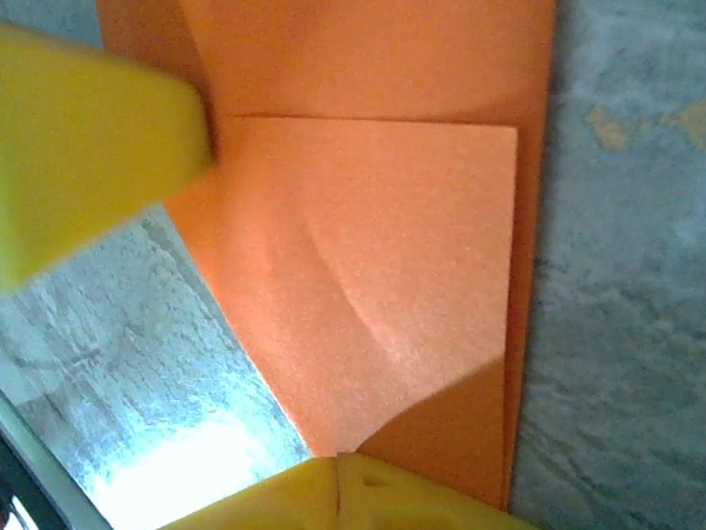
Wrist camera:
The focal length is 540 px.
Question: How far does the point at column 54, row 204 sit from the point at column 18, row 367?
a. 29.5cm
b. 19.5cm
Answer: b

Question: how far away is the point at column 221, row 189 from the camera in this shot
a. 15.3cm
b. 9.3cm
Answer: b

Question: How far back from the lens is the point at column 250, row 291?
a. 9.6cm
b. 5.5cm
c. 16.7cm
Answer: a

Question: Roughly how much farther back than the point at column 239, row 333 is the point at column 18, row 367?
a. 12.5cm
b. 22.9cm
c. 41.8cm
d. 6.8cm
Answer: a

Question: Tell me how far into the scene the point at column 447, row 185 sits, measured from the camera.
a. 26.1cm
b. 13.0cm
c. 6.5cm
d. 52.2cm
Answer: c

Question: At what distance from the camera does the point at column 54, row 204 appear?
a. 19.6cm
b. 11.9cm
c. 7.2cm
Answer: c

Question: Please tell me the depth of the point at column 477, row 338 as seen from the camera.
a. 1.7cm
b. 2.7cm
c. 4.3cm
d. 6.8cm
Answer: d

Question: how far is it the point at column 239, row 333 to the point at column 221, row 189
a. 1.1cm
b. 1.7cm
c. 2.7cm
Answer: c

